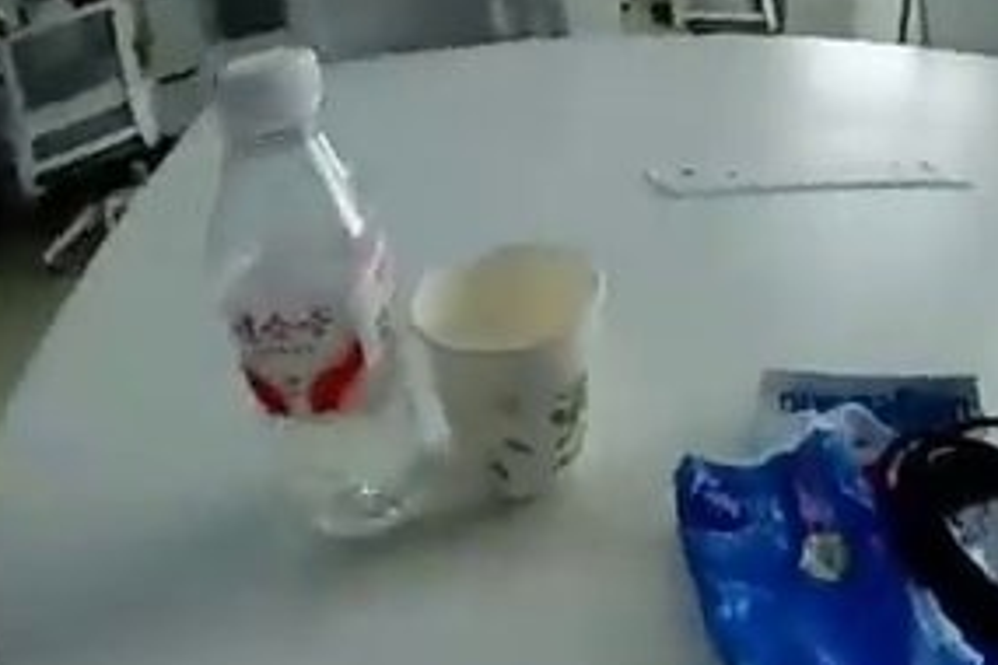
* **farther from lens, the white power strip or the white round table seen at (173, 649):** the white power strip
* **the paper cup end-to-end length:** 93 mm
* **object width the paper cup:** 53 mm
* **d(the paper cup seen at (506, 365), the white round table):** 158 mm
